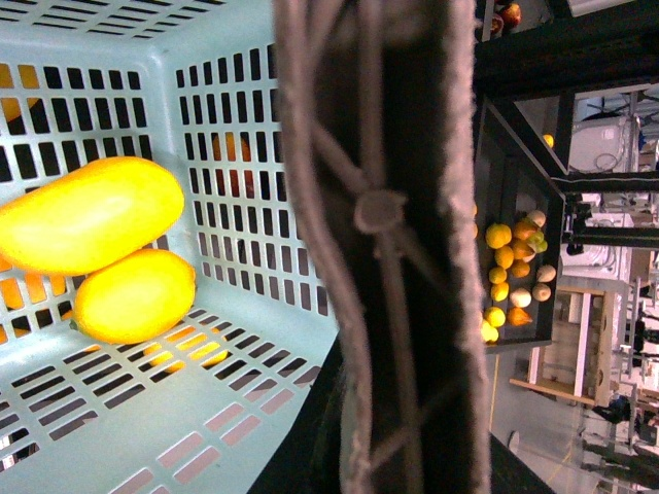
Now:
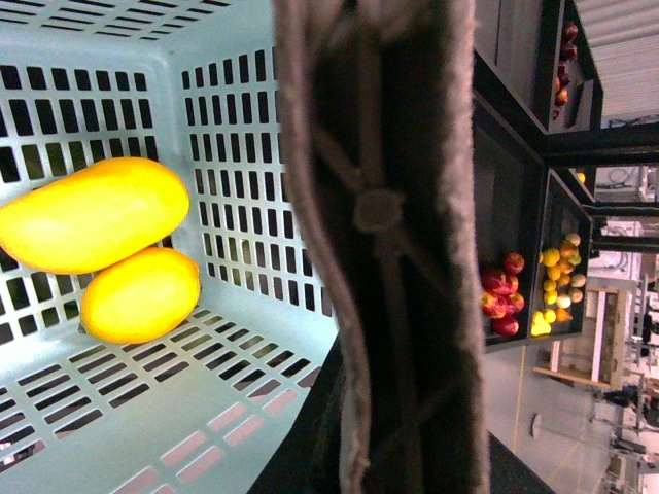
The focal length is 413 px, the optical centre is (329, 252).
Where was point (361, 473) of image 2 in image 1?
on the gripper
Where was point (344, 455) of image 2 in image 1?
on the gripper
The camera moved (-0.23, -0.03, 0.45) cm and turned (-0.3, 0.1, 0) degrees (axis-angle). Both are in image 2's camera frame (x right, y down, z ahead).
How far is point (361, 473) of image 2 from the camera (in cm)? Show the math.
In image 1: it moves with the camera, so can't triangulate
Depth by eye ≈ 5.7 cm
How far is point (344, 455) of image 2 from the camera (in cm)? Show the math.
In image 1: it moves with the camera, so can't triangulate
Depth by eye ≈ 5.9 cm
